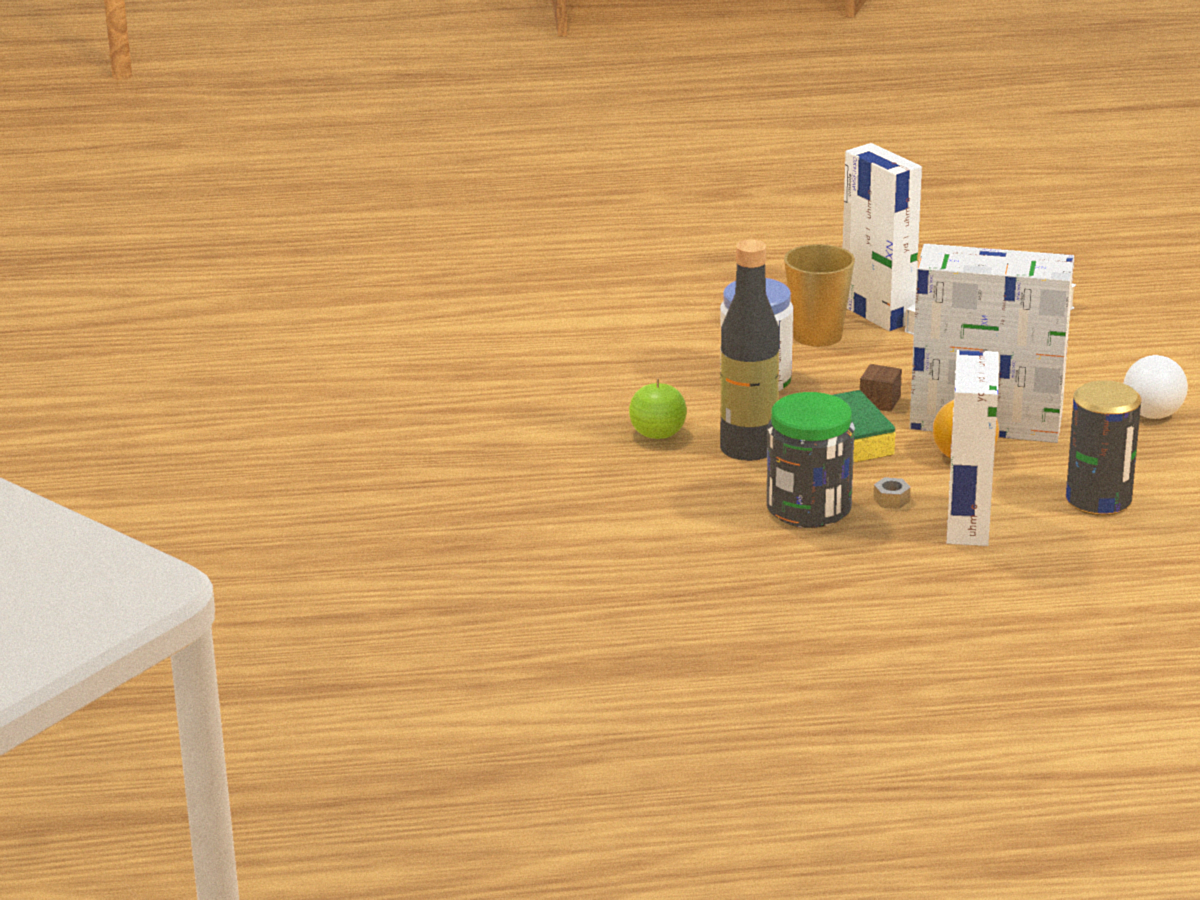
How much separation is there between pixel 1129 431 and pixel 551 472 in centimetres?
58.7

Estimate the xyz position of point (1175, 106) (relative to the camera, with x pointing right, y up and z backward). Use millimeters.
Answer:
(779, 465, -3621)

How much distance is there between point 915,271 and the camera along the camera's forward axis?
3.021 meters

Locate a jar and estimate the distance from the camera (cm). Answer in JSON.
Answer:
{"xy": [810, 460], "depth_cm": 261.1}

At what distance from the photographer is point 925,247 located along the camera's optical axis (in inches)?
109.58

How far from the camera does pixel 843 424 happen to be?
2.611 metres

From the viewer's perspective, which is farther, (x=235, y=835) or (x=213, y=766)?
(x=235, y=835)

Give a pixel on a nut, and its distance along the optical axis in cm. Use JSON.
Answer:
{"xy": [891, 493], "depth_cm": 267.9}

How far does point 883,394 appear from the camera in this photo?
2859 millimetres

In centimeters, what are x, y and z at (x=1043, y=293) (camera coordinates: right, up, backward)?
(45.1, 15.9, -272.2)

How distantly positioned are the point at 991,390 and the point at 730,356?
30.5 cm

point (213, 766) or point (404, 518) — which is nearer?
point (213, 766)

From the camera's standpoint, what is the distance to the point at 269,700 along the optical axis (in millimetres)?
2404

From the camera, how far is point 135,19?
13.093ft

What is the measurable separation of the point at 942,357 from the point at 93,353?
3.142 ft

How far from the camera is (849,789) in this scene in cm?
227.2

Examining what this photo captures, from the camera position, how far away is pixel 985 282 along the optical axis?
2.730 meters

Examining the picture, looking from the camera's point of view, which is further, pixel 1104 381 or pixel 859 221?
pixel 859 221

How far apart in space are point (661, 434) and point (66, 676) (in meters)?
1.256
